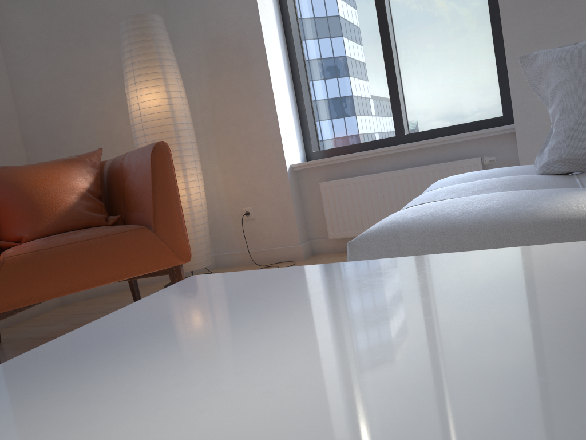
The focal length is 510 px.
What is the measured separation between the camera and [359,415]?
0.28 metres

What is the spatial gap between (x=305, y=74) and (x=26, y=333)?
2.30 meters

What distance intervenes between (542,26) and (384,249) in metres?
2.00

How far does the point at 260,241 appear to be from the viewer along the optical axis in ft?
10.8

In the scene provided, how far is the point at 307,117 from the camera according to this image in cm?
339

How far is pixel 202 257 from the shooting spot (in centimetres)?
295

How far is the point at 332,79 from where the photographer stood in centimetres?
340

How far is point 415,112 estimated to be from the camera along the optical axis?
10.6 feet

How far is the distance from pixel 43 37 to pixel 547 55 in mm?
2767

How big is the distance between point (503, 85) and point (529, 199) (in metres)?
2.06

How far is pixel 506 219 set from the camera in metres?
1.00

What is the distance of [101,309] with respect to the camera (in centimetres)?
280

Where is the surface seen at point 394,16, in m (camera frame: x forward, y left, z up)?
(3.18, -0.63, 1.27)

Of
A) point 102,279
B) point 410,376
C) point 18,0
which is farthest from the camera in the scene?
point 18,0

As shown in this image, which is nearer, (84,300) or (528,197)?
(528,197)

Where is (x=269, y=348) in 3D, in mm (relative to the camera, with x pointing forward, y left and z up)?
(415, 19, -105)

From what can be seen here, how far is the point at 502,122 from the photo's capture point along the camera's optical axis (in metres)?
2.92

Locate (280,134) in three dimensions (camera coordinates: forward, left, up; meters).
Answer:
(3.11, 0.08, 0.52)

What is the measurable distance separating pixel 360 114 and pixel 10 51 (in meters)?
2.16

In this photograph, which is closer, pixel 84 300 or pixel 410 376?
pixel 410 376

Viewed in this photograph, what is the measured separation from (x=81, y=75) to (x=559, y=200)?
292cm

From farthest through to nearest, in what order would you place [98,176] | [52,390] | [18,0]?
[18,0], [98,176], [52,390]
